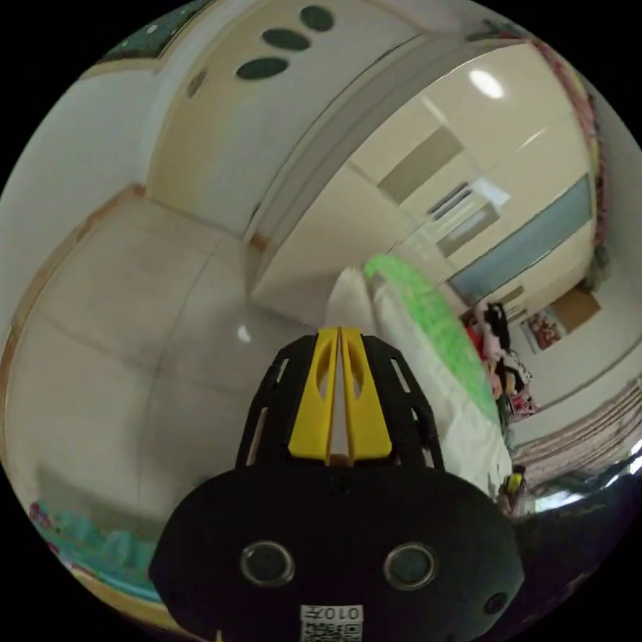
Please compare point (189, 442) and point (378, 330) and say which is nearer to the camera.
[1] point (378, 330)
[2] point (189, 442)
[1]
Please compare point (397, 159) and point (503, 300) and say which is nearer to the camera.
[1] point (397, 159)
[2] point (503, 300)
[1]
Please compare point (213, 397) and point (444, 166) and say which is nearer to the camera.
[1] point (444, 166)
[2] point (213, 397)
[1]
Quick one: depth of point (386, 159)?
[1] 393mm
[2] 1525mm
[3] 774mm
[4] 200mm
[3]
